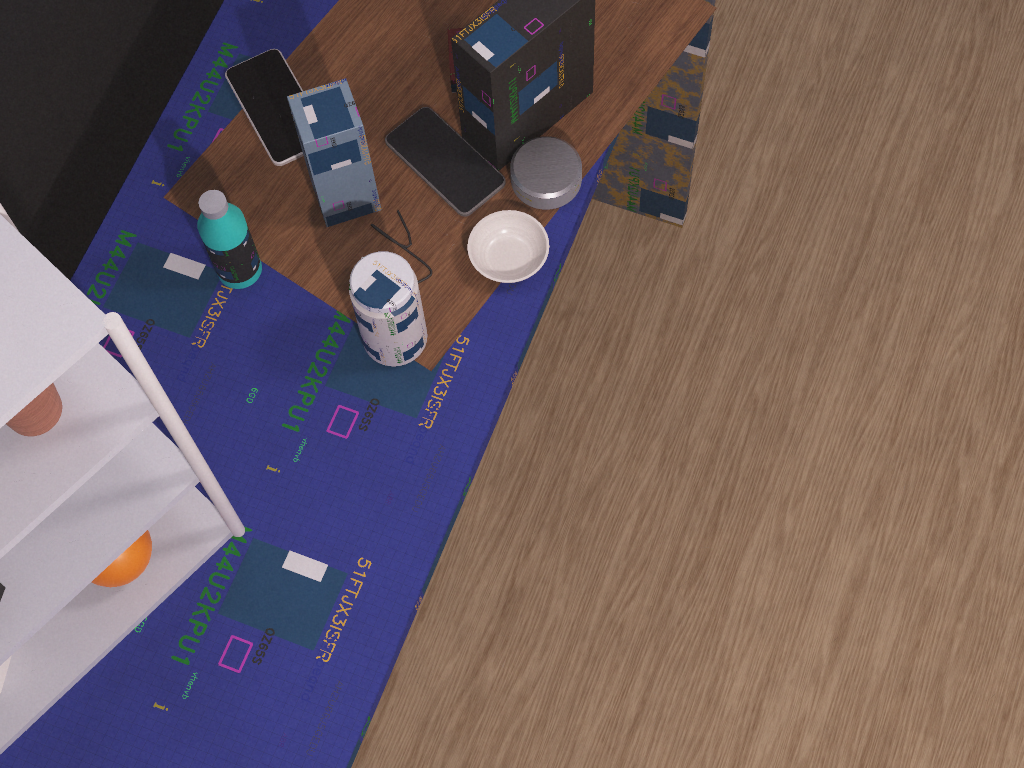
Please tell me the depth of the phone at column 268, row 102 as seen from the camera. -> It's 2.00m away.
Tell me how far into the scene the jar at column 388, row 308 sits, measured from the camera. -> The camera is 1.73m from the jar at column 388, row 308.
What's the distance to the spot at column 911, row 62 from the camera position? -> The depth is 3.10m.
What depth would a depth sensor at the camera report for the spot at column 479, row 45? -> Looks like 1.78m.
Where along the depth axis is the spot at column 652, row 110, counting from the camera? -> Approximately 2.66m.
